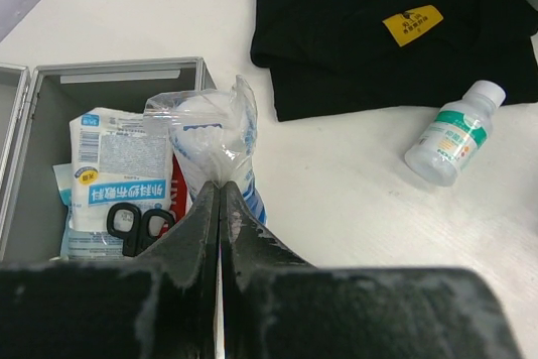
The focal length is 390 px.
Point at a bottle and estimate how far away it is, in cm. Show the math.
Location: (444, 149)
Edge pixels: (423, 177), (493, 83)
Apparent size = √((493 − 423)² + (177 − 83)²) = 117 px
Physical size ≈ 10.5 cm
Distance from the camera = focal length × physical size / apparent size = 390 × 10.5 / 117 = 35.0 cm
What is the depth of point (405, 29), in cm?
38.1
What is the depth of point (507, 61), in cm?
37.5
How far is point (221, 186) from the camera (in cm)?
13.8
